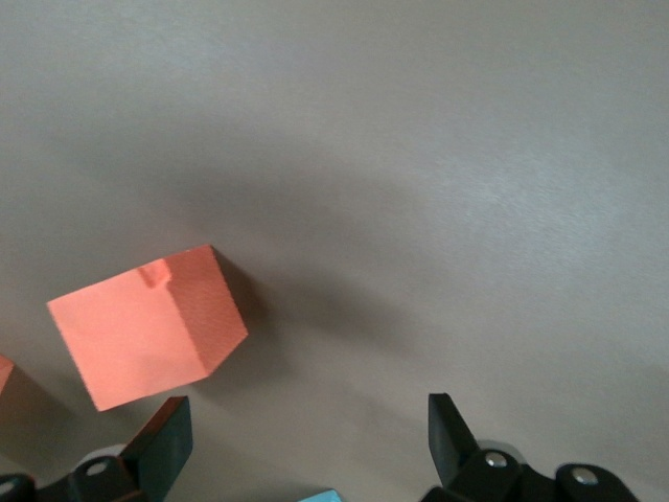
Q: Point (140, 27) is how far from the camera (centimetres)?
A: 22.4 cm.
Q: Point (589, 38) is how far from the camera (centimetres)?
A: 19.8 cm.
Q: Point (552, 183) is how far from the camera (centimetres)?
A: 20.9 cm.
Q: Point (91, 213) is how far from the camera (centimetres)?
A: 24.2 cm.
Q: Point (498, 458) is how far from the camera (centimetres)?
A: 10.3 cm.
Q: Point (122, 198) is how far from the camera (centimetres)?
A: 23.9 cm.
